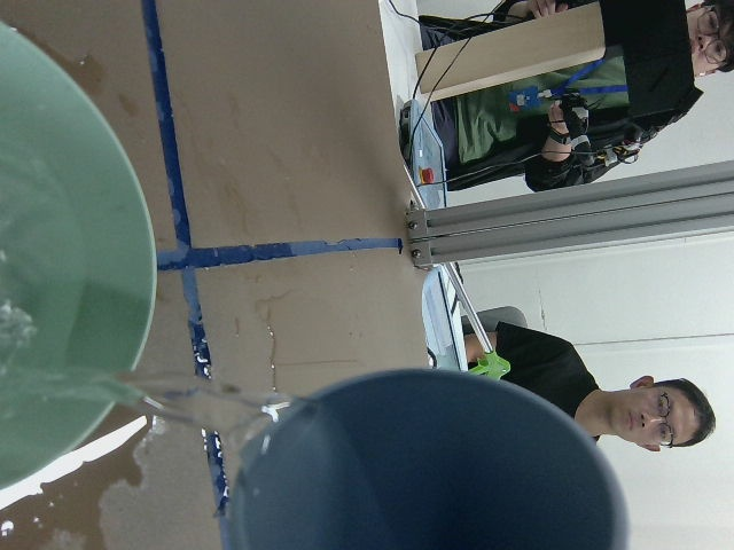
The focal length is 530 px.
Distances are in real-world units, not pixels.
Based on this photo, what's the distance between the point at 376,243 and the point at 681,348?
About 222.0cm.

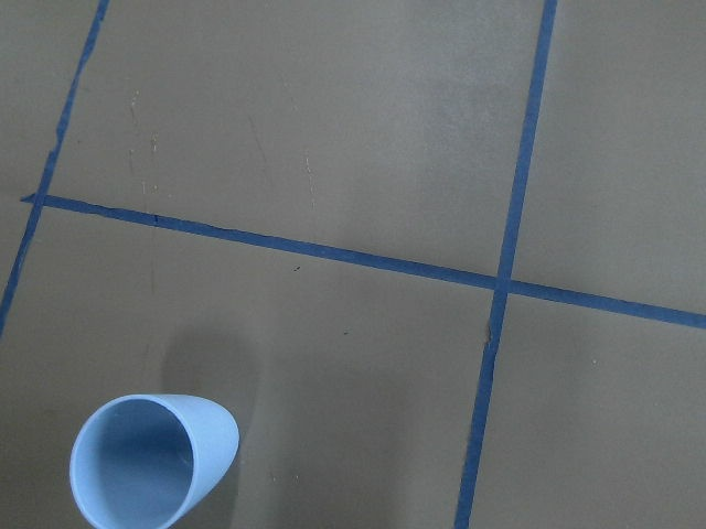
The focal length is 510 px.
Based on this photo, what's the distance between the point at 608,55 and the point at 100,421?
About 44.9cm.

